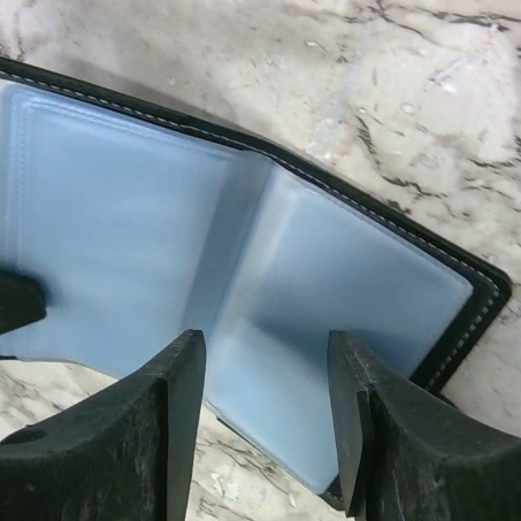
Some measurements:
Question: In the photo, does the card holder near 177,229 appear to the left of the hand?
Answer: Yep

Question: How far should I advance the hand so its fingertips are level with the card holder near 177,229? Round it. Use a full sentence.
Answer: Projected onto the approach axis, the distance from the fingertips to the card holder near 177,229 comes to 1 inch.

